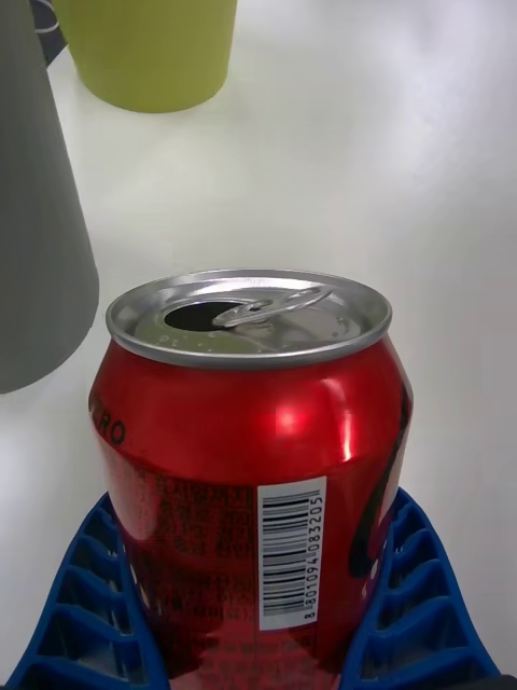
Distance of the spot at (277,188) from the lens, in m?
Approximately 0.401 meters.
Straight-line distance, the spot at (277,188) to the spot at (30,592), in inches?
Approximately 14.5 inches.
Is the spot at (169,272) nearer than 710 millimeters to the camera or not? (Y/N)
Y.
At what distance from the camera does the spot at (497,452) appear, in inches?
It's about 12.6 inches away.
